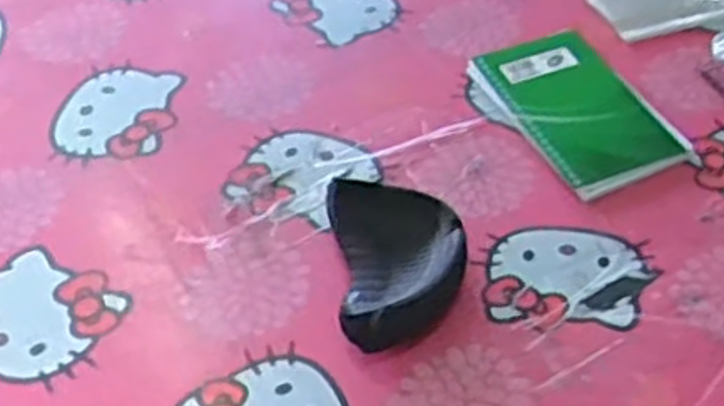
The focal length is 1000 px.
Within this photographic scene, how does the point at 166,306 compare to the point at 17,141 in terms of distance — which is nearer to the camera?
the point at 166,306

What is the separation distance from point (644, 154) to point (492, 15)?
17.1cm

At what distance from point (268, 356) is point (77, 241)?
132mm

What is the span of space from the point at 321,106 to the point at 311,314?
162mm

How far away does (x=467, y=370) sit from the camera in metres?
0.493

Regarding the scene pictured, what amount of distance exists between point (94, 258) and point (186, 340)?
0.077m

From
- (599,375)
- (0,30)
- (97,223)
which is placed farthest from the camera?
(0,30)

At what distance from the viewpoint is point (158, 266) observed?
541 millimetres

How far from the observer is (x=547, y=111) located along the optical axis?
611 mm

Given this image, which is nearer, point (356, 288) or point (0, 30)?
point (356, 288)

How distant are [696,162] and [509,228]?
0.125 meters

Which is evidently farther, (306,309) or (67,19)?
(67,19)

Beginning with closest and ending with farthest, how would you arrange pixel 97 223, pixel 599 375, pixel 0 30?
pixel 599 375 → pixel 97 223 → pixel 0 30

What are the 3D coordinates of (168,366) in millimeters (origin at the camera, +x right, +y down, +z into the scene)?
(-94, 80, 498)

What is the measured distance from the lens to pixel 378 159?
592mm

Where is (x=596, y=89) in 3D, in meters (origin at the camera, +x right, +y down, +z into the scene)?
(0.148, -0.072, 0.624)

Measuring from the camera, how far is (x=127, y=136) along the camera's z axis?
61.0 cm

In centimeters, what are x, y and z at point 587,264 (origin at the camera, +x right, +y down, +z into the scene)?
(12.2, 3.3, 53.6)

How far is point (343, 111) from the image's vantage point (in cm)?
62.1

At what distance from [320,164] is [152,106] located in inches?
4.67

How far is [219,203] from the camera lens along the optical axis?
0.571 metres

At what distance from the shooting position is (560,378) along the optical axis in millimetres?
486

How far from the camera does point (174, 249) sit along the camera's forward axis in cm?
54.8
